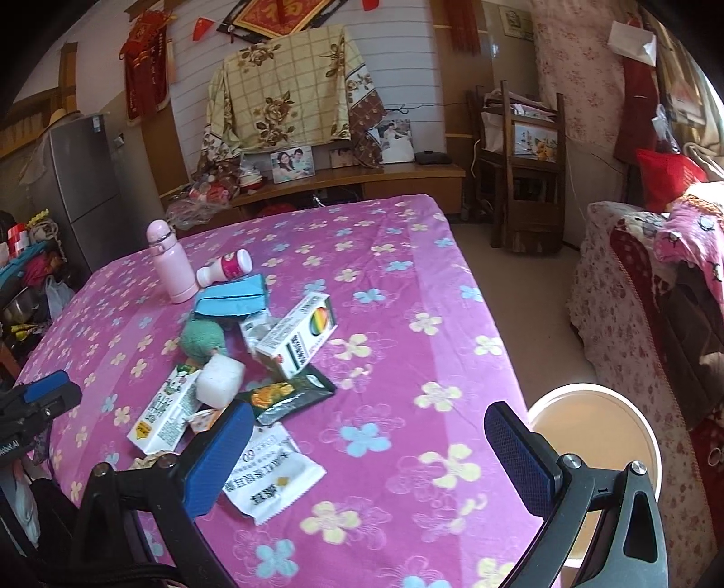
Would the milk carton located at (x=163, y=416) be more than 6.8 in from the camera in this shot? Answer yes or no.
Yes

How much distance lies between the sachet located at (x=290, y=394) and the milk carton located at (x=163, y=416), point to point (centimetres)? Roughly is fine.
It comes to 14 cm.

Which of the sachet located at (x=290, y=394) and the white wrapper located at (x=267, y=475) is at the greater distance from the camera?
The sachet is deeper.

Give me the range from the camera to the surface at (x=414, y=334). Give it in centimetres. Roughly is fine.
Somewhere near 32 cm.

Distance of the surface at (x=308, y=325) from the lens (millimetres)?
Somewhere near 295 mm.

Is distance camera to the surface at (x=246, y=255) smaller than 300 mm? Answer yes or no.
No

